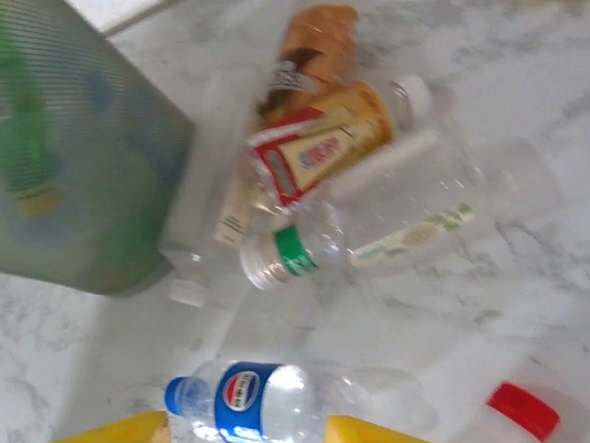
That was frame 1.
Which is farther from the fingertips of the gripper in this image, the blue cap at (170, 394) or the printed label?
blue cap
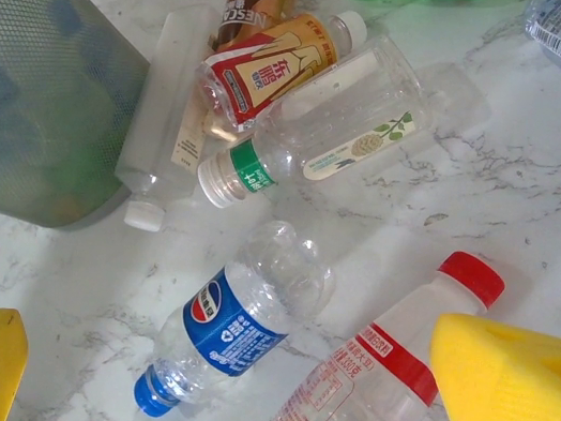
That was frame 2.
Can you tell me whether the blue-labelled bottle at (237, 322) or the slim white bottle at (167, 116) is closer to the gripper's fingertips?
blue-labelled bottle
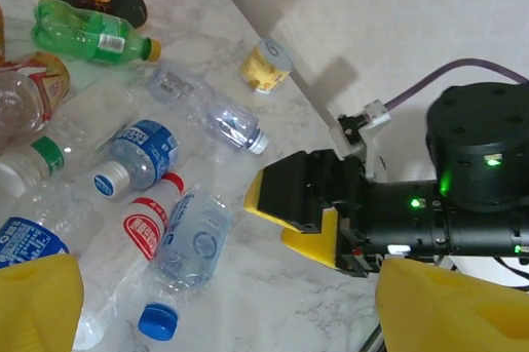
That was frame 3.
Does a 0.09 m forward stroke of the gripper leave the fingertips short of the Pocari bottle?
yes
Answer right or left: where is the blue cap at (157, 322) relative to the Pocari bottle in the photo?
right
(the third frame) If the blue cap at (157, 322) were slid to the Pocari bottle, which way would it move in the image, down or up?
up
